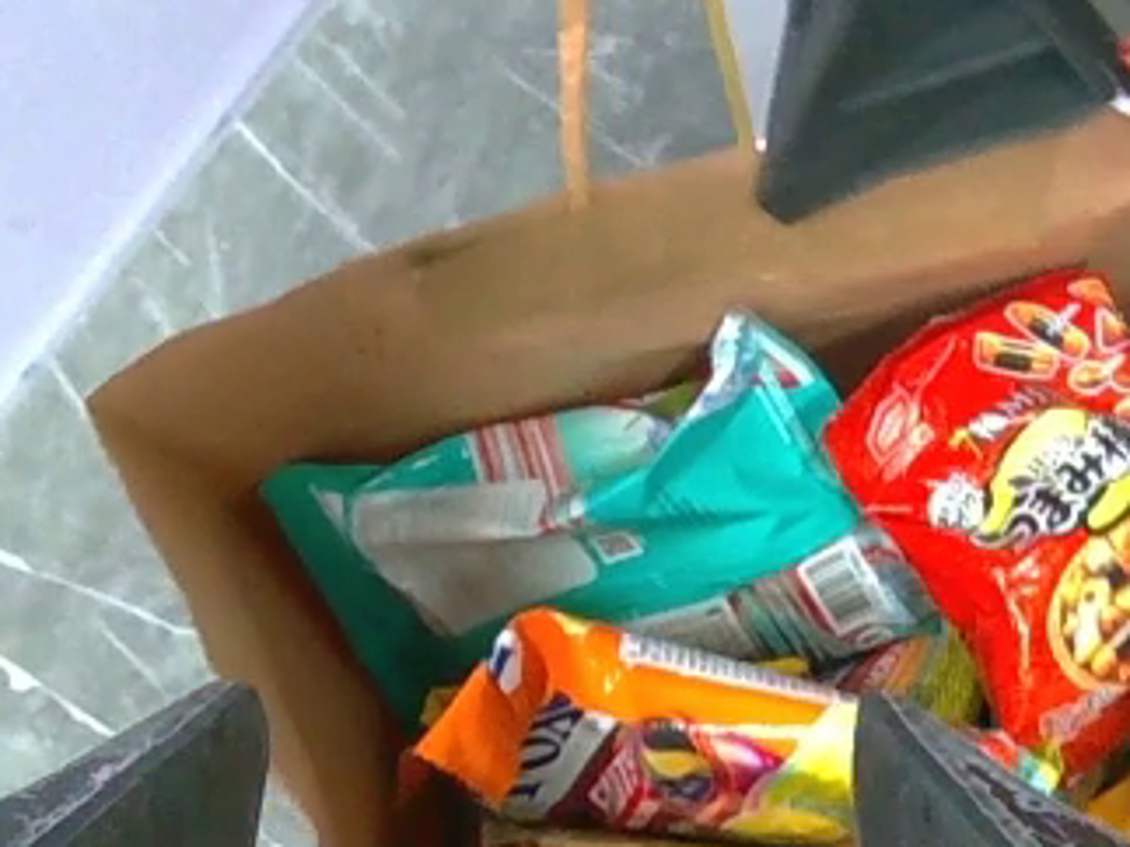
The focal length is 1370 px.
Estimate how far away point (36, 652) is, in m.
0.589
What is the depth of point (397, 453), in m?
0.394
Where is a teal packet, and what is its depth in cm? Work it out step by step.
Location: (687, 516)
Edges: (352, 636), (831, 471)
Apparent span = sqrt((831 - 352)^2 + (636 - 471)^2) = 507 px
Actual span: about 14.9 cm
Distance = focal length * actual span / apparent span = 1370 * 14.9 / 507 = 40.3 cm
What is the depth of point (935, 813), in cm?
11.0
